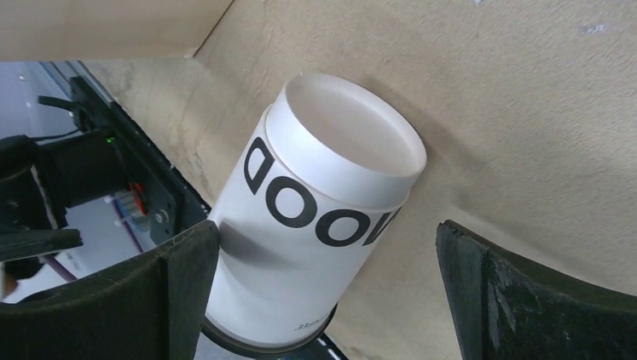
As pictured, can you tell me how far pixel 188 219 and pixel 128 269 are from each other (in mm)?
260

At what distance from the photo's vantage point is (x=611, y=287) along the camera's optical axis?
128 millimetres

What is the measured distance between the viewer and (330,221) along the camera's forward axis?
0.129m

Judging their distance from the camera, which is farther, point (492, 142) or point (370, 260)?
point (370, 260)

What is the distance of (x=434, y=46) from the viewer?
14.2 cm

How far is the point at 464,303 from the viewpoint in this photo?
11.8 centimetres

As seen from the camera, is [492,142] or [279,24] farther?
[279,24]

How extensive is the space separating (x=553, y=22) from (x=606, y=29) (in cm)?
1.4

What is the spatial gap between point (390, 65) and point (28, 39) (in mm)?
167

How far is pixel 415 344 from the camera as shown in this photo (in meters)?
0.208

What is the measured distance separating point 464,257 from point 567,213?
4.6 centimetres

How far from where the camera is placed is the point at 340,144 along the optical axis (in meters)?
0.122

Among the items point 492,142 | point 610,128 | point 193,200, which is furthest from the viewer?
point 193,200

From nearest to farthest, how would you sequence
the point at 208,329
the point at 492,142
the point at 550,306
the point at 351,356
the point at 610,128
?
the point at 550,306 < the point at 610,128 < the point at 492,142 < the point at 208,329 < the point at 351,356

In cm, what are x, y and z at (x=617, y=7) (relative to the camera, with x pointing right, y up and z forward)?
(8.5, 4.9, 10.3)

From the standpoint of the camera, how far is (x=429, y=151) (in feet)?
0.522

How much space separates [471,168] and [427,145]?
0.068ft

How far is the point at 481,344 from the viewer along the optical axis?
0.103 metres

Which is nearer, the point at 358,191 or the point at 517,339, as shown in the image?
the point at 517,339

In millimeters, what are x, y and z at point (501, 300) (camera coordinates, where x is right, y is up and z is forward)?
(47, -31, 91)

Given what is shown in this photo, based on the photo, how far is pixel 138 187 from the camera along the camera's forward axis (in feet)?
1.227

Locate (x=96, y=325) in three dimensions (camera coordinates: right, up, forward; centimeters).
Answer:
(-4.4, -2.9, 7.3)

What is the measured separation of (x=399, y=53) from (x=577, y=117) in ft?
0.229
